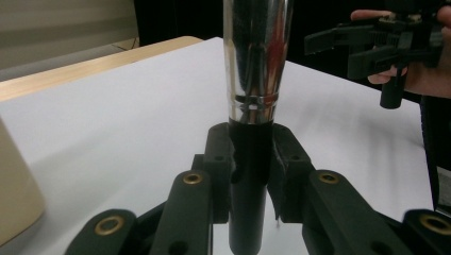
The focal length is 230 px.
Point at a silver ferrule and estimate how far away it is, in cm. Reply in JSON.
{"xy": [257, 18], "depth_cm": 6.0}
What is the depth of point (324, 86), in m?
0.472
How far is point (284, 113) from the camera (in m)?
0.371
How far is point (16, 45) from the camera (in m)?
1.160
